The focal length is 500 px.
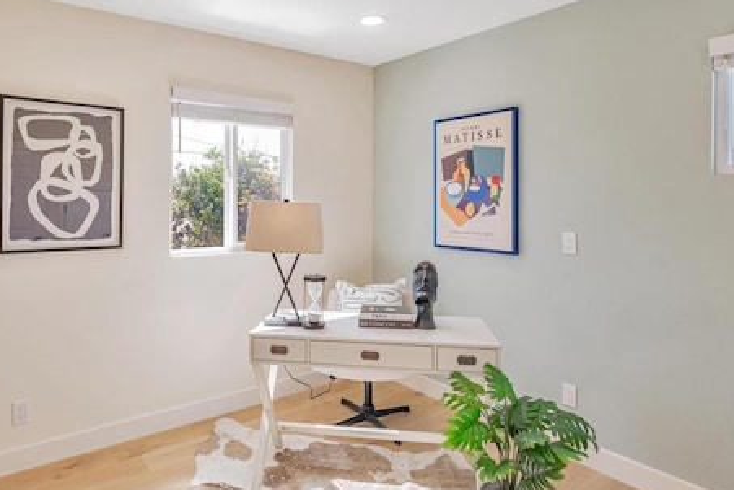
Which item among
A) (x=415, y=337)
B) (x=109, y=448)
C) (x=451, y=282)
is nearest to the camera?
(x=415, y=337)

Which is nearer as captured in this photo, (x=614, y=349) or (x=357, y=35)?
(x=614, y=349)

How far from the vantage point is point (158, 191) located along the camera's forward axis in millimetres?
2831

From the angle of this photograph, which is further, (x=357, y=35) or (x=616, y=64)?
(x=357, y=35)

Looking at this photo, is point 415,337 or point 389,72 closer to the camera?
point 415,337

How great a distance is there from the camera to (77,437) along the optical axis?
2612 mm

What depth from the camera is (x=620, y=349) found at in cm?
260

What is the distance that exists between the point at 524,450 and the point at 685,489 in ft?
3.36

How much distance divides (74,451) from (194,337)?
85 centimetres

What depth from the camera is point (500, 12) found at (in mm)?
2780

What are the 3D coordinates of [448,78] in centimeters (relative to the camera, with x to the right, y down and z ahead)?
(53, -111, 333)

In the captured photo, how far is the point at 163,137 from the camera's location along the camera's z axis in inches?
111

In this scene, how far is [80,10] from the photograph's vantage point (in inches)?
97.3

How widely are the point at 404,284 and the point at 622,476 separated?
1506 mm

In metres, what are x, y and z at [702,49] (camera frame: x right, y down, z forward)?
(1.45, -0.85, 2.26)

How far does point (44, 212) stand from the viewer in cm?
241

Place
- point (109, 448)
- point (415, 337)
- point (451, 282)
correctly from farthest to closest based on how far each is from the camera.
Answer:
1. point (451, 282)
2. point (109, 448)
3. point (415, 337)

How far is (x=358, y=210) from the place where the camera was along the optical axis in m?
3.87

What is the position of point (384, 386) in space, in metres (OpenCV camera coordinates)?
(0.12, 1.03, 3.74)

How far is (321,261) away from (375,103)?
1.32 meters

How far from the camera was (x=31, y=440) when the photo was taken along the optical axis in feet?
8.13

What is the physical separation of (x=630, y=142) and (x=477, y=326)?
1157 mm

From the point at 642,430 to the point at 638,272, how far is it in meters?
0.75
